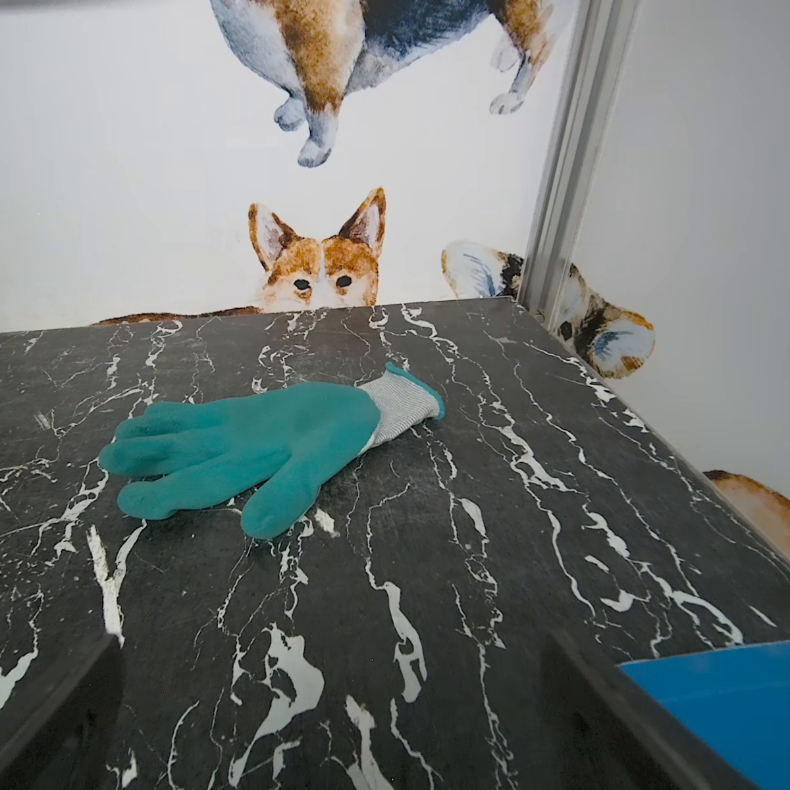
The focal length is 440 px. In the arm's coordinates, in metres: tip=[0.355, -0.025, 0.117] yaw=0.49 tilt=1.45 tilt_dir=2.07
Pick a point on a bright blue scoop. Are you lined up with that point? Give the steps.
Bright blue scoop: pixel (789, 711)
Going straight down, the gripper lands: below the image
Gap right in the image: about 0.182 m
Gap up in the image: about 0.035 m
Image right, in the arm's axes = (cos(yaw), sin(yaw)) = (cos(0.49), sin(0.49)) = (0.882, 0.471)
Image up, in the arm's axes = (-sin(yaw), cos(yaw)) = (-0.471, 0.882)
Move = gap right * image right + gap up * image up = 0.182 * (0.882, 0.471) + 0.035 * (-0.471, 0.882) = (0.144, 0.117) m
Goal = tip + move = (0.355, -0.025) + (0.144, 0.117) = (0.499, 0.092) m
Distance to move = sqrt(0.144^2 + 0.117^2) = 0.186 m
Lined up (within 0.02 m)? 0.186 >= 0.02, so no
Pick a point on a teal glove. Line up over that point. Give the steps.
Teal glove: pixel (262, 451)
Going straight down, the gripper lands: below the image
Gap right in the image: about -0.050 m
Gap up in the image: about 0.167 m
Image right, in the arm's axes = (cos(yaw), sin(yaw)) = (cos(0.49), sin(0.49)) = (0.882, 0.471)
Image up, in the arm's axes = (-sin(yaw), cos(yaw)) = (-0.471, 0.882)
Move = gap right * image right + gap up * image up = -0.050 * (0.882, 0.471) + 0.167 * (-0.471, 0.882) = (-0.123, 0.124) m
Goal = tip + move = (0.355, -0.025) + (-0.123, 0.124) = (0.232, 0.099) m
Distance to move = sqrt((-0.123)^2 + 0.124^2) = 0.175 m
Already lined up (within 0.02 m)? 0.175 >= 0.02, so no
